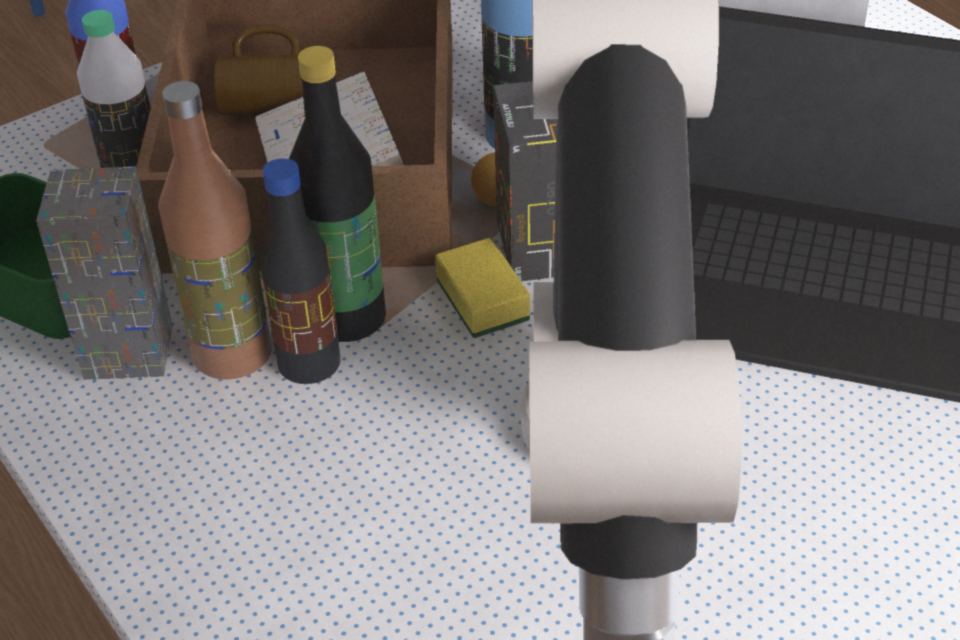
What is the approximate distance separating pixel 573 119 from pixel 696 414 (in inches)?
8.20

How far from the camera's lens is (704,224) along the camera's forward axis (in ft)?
5.108

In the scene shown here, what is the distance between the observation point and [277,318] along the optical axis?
1.377 m

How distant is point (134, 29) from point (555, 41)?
267.8 centimetres

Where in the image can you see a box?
[524, 181]

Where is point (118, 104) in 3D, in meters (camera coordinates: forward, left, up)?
(1.556, 0.368, 0.219)

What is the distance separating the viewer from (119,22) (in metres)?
1.647

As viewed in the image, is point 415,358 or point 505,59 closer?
point 415,358

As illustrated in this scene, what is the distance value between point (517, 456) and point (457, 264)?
0.227 metres

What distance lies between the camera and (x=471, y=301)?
57.10 inches

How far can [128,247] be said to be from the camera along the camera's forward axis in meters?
1.327

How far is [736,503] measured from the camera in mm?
804

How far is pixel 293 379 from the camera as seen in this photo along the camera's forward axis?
4.680 feet

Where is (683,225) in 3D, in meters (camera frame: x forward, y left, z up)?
(0.873, -0.116, 0.054)

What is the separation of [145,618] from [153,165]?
473mm

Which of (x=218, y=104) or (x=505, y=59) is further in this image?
(x=218, y=104)

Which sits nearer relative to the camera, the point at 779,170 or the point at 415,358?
the point at 415,358

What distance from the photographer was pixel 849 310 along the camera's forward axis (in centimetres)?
146.2
